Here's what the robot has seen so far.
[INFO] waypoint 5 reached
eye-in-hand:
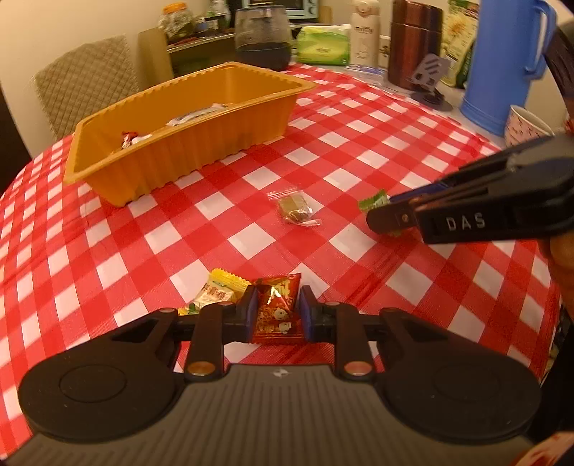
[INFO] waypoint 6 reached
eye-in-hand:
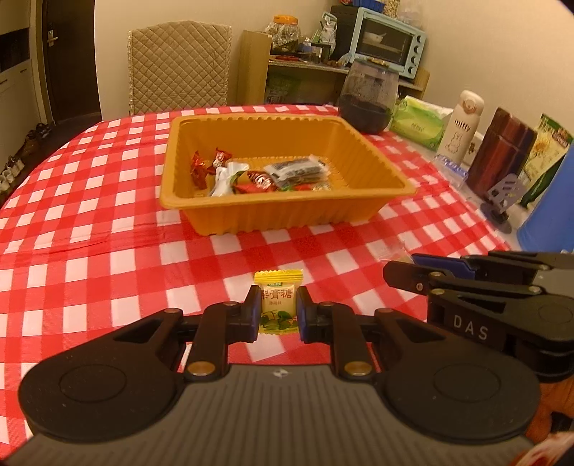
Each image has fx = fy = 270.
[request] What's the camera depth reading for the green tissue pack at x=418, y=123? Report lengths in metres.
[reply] It's about 0.567 m away.
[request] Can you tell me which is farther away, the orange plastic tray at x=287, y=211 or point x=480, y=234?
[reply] I'd go with point x=480, y=234.
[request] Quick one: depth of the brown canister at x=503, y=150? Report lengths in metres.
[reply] I'd say 0.379 m.
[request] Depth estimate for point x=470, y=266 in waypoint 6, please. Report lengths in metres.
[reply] Looks like 0.147 m.
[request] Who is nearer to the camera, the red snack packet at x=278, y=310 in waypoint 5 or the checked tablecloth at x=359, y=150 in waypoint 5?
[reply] Pretty sure it's the red snack packet.
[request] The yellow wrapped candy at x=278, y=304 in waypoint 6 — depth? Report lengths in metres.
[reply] That's 0.144 m.
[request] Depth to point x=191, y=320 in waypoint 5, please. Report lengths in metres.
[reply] I'd say 0.092 m.
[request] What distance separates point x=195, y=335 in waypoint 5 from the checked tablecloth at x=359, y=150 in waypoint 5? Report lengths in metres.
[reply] That's roughly 0.267 m.
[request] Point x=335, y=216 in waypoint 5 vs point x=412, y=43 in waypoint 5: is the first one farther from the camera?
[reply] Nope.
